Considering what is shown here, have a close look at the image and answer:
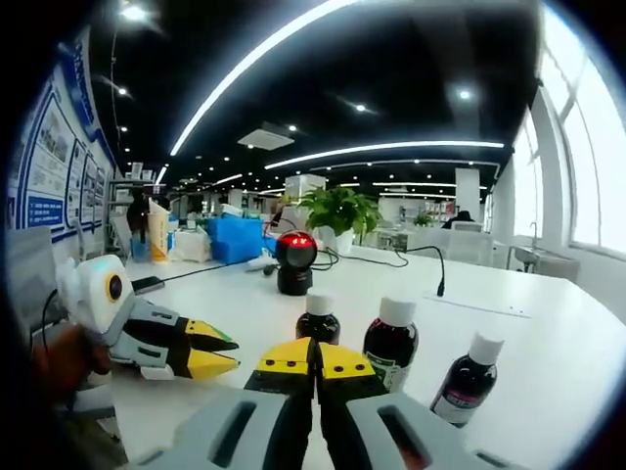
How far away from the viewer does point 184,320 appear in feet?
0.55

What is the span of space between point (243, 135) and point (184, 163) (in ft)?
9.81

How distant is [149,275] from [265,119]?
388.4 cm

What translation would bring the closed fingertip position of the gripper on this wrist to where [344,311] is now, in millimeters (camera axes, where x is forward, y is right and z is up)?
(248, 32, -77)

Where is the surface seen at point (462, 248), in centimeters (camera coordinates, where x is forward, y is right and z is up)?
(93.7, 75.9, -3.4)

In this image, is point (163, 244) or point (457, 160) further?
point (457, 160)

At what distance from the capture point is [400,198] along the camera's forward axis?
4897 millimetres

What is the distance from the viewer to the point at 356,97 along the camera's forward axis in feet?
8.42

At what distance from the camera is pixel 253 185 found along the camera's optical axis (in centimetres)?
529.8

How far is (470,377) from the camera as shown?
100mm

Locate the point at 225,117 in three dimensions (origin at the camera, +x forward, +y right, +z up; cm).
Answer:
(318.6, -188.3, 241.9)

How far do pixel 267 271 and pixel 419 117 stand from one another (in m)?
3.55

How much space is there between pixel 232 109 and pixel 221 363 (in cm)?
403.7

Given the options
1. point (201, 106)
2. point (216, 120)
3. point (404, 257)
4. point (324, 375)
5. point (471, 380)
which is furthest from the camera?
point (216, 120)

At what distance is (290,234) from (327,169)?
5.27 metres

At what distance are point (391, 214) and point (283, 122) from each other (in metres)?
3.30

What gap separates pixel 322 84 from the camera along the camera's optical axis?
2.33 metres

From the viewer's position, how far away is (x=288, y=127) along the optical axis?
370.9 centimetres

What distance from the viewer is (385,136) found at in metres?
3.67

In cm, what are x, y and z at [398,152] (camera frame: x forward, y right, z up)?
(426.1, 178.0, 208.6)

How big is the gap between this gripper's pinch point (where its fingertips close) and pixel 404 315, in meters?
0.05

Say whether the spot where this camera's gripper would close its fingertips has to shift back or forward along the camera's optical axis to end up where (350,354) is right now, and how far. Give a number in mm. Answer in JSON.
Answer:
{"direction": "back", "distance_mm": 40}

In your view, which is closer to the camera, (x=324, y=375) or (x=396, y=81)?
(x=324, y=375)

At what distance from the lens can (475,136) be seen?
268.7 cm

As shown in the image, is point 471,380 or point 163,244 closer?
point 471,380

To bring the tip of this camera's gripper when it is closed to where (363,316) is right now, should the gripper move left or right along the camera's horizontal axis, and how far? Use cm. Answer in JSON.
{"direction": "right", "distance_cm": 6.4}

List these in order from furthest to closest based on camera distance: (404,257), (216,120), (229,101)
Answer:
1. (216,120)
2. (229,101)
3. (404,257)
